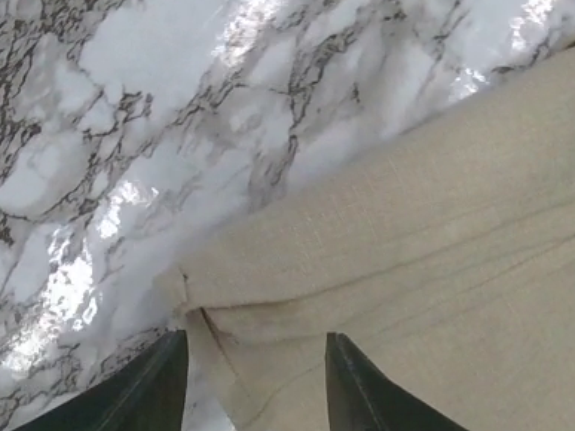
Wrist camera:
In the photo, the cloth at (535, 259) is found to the right of the gripper.
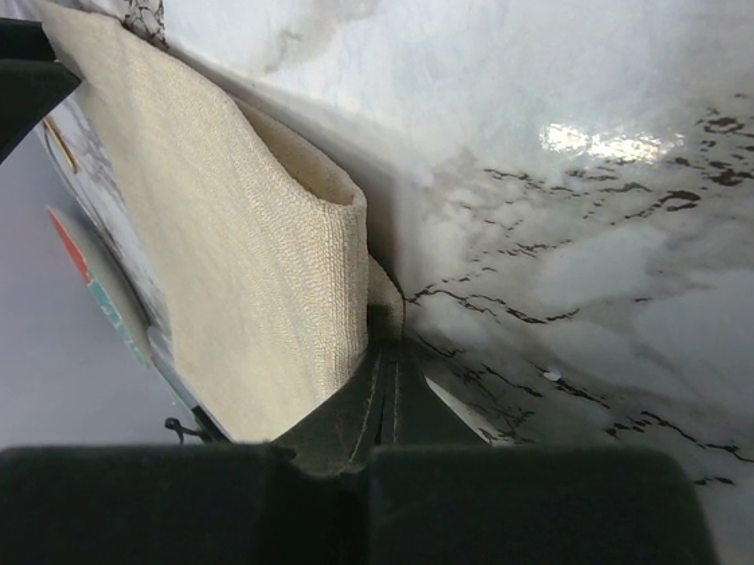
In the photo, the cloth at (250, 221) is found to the left of the gripper.
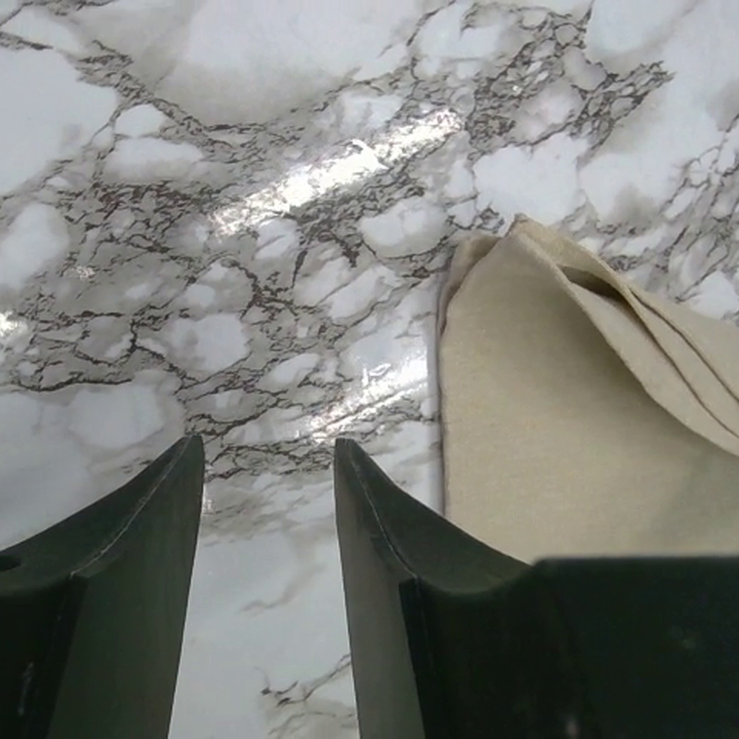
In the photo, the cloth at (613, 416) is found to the right of the gripper.
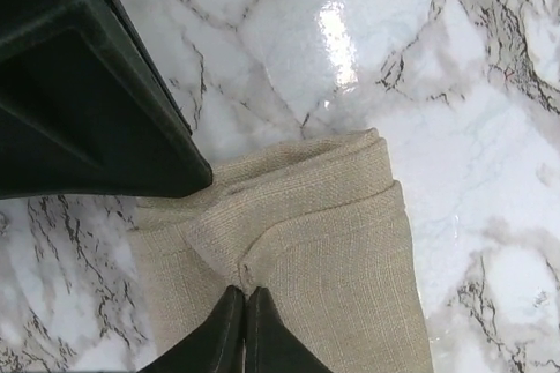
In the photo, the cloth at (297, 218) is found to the right of the gripper.
